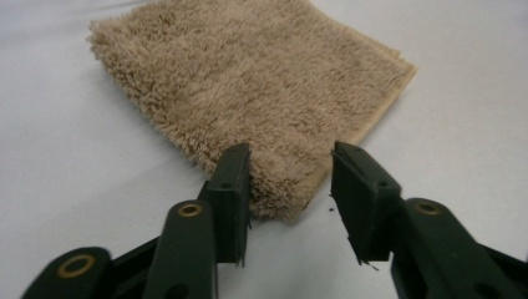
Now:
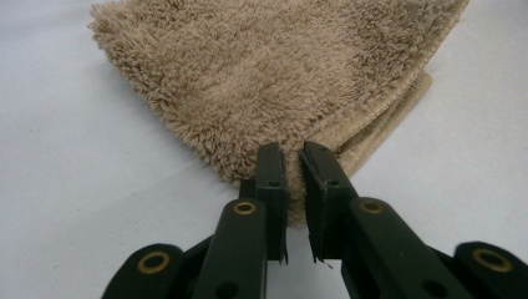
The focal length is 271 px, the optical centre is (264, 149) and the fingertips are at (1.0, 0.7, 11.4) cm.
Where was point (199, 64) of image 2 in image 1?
[188, 71]
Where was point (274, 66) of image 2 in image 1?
[257, 80]
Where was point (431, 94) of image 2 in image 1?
[397, 106]
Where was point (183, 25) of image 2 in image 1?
[174, 38]
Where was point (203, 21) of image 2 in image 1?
[192, 35]
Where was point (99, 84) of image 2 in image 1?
[93, 89]
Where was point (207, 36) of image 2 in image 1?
[195, 48]
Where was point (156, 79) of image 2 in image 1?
[147, 85]
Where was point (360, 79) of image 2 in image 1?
[336, 90]
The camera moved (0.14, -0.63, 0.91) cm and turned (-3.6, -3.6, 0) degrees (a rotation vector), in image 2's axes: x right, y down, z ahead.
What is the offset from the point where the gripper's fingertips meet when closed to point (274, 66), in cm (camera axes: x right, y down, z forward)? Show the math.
Match in image 1: (257, 80)
Lens distortion: small
Without the rotation = (257, 80) rotated by (3.6, 3.6, 0) degrees = (274, 62)
Parallax in y = 62 - 66 = -4 px, too small to triangulate
Depth ≈ 11.2 cm
Right of the camera = (x - centre x) * depth / focal length = (274 - 264) * 11.2 / 271 = 0.4 cm
Down from the camera = (y - centre y) * depth / focal length = (66 - 149) * 11.2 / 271 = -3.4 cm
From the fingertips = (right, down, depth) - fingertips = (0.4, -3.4, 11.2) - (1.0, 0.7, 11.4) = (-0.6, -4.1, -0.2) cm
Between the fingers? no
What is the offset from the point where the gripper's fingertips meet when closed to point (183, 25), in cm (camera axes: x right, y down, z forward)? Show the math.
Match in image 1: (174, 38)
Lens distortion: small
Without the rotation = (174, 38) rotated by (3.6, 3.6, 0) degrees = (190, 20)
Parallax in x = 190 - 183 = 7 px, too small to triangulate
Depth ≈ 11.0 cm
Right of the camera = (x - centre x) * depth / focal length = (183 - 264) * 11.0 / 271 = -3.3 cm
Down from the camera = (y - centre y) * depth / focal length = (25 - 149) * 11.0 / 271 = -5.0 cm
From the fingertips = (right, down, depth) - fingertips = (-3.3, -5.0, 11.0) - (1.0, 0.7, 11.4) = (-4.3, -5.7, -0.4) cm
Between the fingers? no
